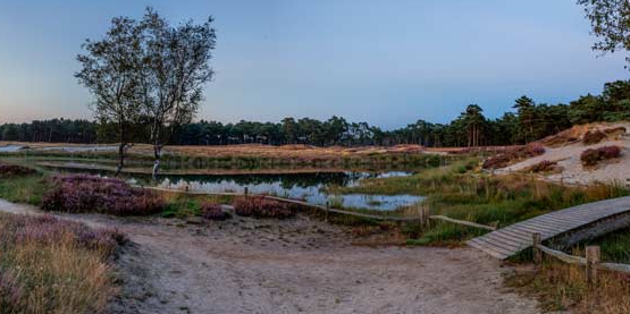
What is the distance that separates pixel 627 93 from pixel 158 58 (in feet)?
249

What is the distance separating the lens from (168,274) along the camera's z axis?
36.7 ft

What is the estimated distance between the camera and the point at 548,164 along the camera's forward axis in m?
37.6

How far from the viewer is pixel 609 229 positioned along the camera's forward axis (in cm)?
1446

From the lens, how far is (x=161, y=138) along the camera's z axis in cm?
3370

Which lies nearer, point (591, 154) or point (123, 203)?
point (123, 203)

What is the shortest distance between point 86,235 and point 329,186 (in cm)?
2645

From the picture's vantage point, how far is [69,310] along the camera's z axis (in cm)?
661

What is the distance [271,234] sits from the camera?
18.5 m

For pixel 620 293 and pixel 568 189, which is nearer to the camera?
pixel 620 293

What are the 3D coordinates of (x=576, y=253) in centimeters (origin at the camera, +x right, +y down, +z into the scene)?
(678, 250, 1270)

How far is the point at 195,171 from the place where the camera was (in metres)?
53.1

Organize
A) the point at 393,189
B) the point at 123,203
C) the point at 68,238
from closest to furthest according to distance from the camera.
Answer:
the point at 68,238 < the point at 123,203 < the point at 393,189

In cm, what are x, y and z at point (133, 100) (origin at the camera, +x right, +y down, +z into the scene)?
(-1250, -390, 3200)

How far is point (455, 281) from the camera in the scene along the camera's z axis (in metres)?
12.0

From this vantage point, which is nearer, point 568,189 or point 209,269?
point 209,269

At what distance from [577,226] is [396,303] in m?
6.63

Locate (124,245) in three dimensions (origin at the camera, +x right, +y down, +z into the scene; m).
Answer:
(-5.07, 2.34, 12.54)

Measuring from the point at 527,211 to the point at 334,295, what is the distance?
13.0 metres

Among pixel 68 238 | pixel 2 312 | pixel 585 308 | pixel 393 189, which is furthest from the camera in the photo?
pixel 393 189

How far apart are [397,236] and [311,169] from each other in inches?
1670

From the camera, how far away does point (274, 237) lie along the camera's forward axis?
59.0ft

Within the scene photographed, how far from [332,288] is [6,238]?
731 centimetres
